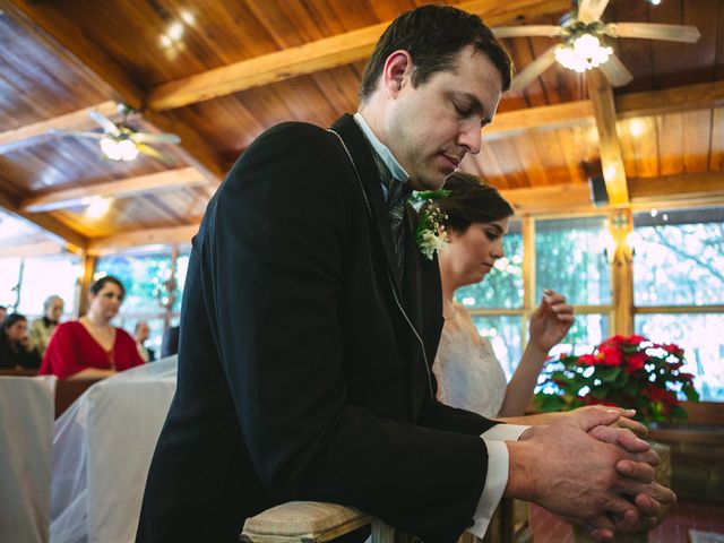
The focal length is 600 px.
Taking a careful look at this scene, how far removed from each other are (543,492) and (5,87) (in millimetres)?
8168

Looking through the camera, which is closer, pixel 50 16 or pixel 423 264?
pixel 423 264

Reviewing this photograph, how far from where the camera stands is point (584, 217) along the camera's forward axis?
7.62 metres

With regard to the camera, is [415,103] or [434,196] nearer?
[415,103]

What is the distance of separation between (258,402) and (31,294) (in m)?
12.9

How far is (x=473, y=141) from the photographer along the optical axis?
1.08 meters

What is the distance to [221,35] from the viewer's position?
591cm

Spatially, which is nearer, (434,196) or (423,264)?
(423,264)

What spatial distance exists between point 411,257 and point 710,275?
6.85 m

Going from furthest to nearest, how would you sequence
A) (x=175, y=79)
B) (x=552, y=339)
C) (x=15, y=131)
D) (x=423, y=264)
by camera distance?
(x=15, y=131)
(x=175, y=79)
(x=552, y=339)
(x=423, y=264)

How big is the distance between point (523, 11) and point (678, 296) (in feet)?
12.9

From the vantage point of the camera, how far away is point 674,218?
7.18 metres

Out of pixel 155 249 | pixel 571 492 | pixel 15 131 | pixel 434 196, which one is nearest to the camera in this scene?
pixel 571 492

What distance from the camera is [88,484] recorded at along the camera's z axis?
2.60m

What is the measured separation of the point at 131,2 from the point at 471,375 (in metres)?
5.03

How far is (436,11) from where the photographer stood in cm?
112

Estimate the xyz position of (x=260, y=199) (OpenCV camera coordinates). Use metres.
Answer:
(-0.14, -0.10, 0.81)

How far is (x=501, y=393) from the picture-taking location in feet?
7.38

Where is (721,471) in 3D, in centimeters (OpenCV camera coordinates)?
(325, 180, 543)

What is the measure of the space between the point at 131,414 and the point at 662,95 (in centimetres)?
564

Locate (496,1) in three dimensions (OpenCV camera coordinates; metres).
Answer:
(1.09, -2.19, 4.88)

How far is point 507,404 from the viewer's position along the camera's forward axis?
2273mm

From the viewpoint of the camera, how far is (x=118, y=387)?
2.71 m
